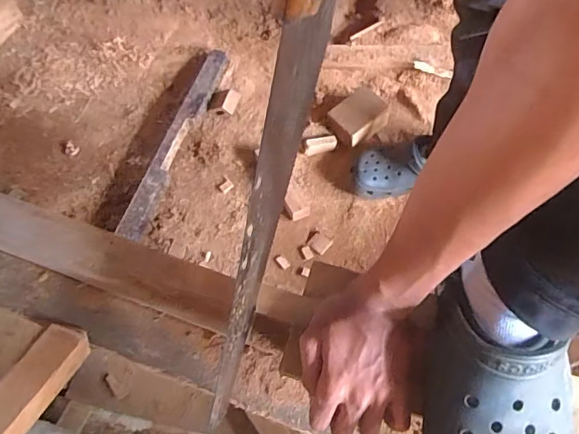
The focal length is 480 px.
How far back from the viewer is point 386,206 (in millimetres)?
1008

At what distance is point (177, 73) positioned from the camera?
1.179 metres

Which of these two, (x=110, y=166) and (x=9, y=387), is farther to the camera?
(x=110, y=166)

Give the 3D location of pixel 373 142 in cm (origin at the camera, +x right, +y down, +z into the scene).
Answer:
(19.1, -16.4, 107.5)

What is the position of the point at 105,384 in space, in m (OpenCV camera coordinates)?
(-0.332, 0.304, 0.857)

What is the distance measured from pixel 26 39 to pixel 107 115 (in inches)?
12.82

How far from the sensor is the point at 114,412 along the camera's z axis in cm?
84.2

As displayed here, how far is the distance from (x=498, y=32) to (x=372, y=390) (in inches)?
11.51

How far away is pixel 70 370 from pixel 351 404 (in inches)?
13.95

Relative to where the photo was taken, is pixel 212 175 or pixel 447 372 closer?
pixel 447 372

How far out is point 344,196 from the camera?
3.410 feet

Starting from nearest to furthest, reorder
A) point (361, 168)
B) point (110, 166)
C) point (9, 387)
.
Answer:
1. point (9, 387)
2. point (361, 168)
3. point (110, 166)

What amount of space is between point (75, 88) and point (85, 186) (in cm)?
27.9

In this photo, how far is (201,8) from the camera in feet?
4.076

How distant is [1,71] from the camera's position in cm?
120.8

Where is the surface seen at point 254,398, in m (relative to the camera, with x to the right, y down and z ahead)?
(-0.040, 0.215, 0.552)

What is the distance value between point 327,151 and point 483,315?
0.748 m

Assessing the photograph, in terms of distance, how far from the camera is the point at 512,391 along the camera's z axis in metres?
0.349

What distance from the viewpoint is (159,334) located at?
0.599 m

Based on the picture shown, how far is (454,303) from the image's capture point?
15.23 inches

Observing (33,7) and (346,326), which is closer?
(346,326)

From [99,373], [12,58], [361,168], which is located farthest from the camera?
[12,58]

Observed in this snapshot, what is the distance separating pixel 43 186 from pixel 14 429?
2.277ft
